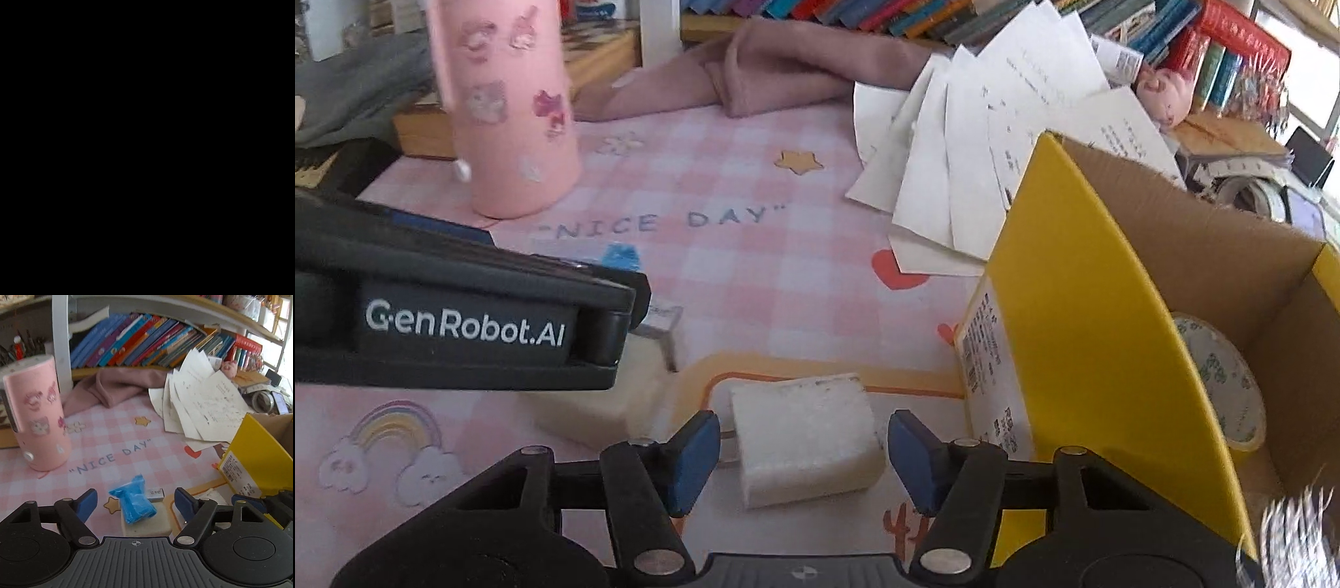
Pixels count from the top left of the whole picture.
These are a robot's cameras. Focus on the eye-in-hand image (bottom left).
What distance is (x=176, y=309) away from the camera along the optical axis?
54.3 cm

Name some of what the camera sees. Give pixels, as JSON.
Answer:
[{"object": "blue roll", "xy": [135, 499]}]

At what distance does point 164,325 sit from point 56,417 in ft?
1.590

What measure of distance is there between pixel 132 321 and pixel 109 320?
73 millimetres

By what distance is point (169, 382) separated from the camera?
434mm

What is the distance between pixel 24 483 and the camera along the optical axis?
8.19 inches

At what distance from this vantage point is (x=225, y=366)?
1.839 feet

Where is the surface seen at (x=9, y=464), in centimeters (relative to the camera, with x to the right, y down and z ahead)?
(-24.5, 3.9, 22.7)

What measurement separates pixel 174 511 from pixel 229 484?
116 millimetres

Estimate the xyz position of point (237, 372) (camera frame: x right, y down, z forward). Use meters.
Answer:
(0.411, -0.314, 0.627)

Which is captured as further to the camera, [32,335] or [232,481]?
[32,335]

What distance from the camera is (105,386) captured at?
407mm

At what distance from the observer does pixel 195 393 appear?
1.504ft

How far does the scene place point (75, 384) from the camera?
0.459 metres

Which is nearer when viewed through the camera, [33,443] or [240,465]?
[33,443]

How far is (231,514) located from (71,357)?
564 millimetres

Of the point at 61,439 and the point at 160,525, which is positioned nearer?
the point at 160,525

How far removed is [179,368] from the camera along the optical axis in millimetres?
469
